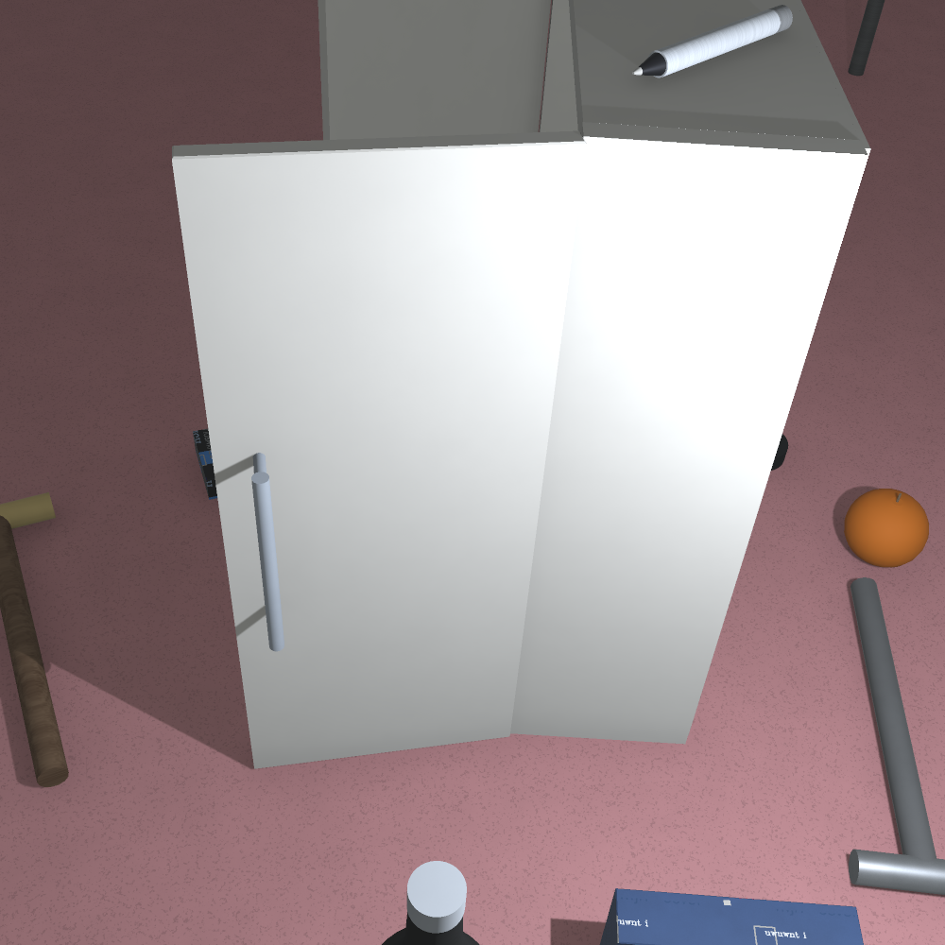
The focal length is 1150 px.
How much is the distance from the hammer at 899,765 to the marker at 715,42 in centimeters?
62 cm.
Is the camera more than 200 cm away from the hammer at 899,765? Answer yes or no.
No.
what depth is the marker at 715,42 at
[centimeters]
70 cm.
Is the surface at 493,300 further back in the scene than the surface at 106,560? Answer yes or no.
No.
